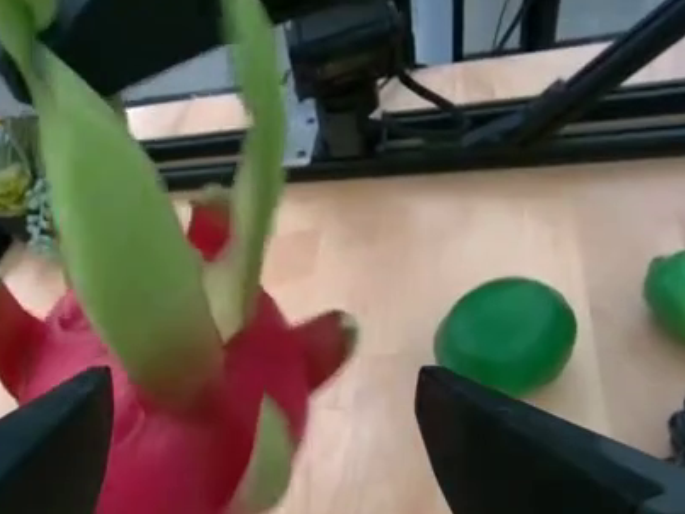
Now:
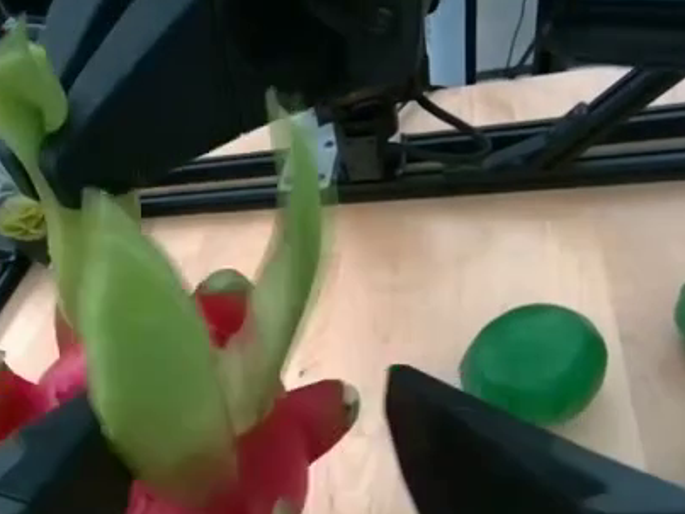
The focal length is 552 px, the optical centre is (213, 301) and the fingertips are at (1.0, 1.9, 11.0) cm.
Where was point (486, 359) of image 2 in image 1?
[460, 332]
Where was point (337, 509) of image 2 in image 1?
[312, 480]
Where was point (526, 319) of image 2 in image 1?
[498, 292]
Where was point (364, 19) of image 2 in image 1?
out of view
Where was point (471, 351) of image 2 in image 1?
[445, 324]
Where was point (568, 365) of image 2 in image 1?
[539, 336]
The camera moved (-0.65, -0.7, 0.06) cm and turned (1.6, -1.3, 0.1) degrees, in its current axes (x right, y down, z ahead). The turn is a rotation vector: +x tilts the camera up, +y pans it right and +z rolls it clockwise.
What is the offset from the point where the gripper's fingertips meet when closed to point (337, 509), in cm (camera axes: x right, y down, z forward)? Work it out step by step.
Match in image 1: (312, 480)
Lens distortion: small
Corrected for the turn = (312, 480) rotated by (-1.6, 1.3, -0.1) degrees = (326, 498)
Disparity in x = 326 − 337 = -11 px
Pixels from centre = 326 − 213 = 113 px
Depth = (focal length × move right − pixels from centre × move ahead) ÷ disparity = (552 × (-0.65) − 113 × 0.06) ÷ (-11) = (-358.8 − 6.78) ÷ (-11) = -365.58 ÷ (-11) = 33.2 cm
Right of the camera = (x − centre x) × depth ÷ focal length = (337 − 213) × 33.2 ÷ 552 = 7.5 cm
Down from the camera = (y − centre y) × depth ÷ focal length = (509 − 301) × 33.2 ÷ 552 = 12.5 cm
From the fingertips = (right, down, depth) − fingertips = (7.5, 12.5, 33.2) − (1.0, 1.9, 11.0) = (6.5, 10.6, 22.2) cm
Between the fingers? no
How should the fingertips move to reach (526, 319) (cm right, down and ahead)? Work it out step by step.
Match in image 1: (498, 292)
Lens distortion: small
Corrected for the turn = (498, 292) rotated by (-1.6, 1.3, -0.1) degrees = (514, 307)
Disparity in x = 514 − 526 = -12 px
Pixels from centre = 514 − 213 = 301 px
Depth = (focal length × move right − pixels from centre × move ahead) ÷ disparity = (552 × (-0.65) − 301 × 0.06) ÷ (-12) = (-358.8 − 18.06) ÷ (-12) = -376.86 ÷ (-12) = 31.4 cm
Right of the camera ≈ 18.0 cm
Down from the camera ≈ 1.0 cm
From the fingertips = (right, down, depth) − fingertips = (18.0, 1.0, 31.4) − (1.0, 1.9, 11.0) = (17.0, -0.9, 20.4) cm
Between the fingers? no
